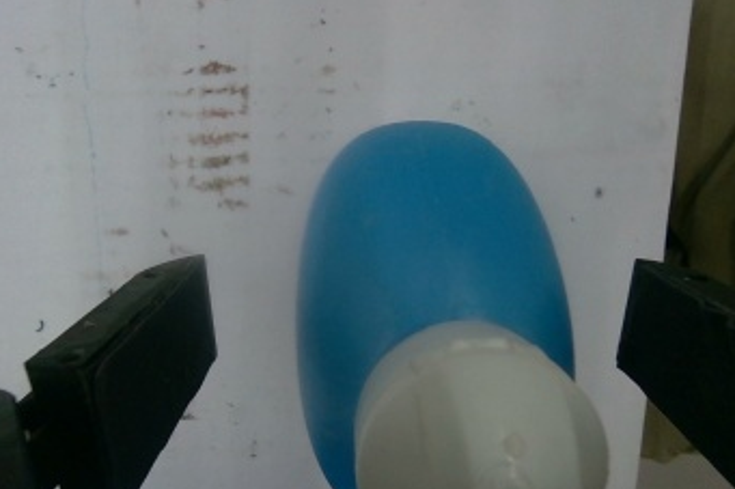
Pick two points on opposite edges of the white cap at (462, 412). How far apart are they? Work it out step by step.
Physical span ≈ 2.9 cm
Endpoints: (358, 412), (593, 412)
Apparent span = 593 - 358 = 235 px
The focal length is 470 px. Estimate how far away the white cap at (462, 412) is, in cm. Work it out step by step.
Depth = focal length × physical span / apparent span = 470 × 2.9 / 235 = 5.8 cm
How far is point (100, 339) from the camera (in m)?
0.066
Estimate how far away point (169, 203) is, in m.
0.234
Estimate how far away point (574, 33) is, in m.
0.234
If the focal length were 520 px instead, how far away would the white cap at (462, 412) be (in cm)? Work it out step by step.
Depth = focal length × physical span / apparent span = 520 × 2.9 / 235 = 6.4 cm
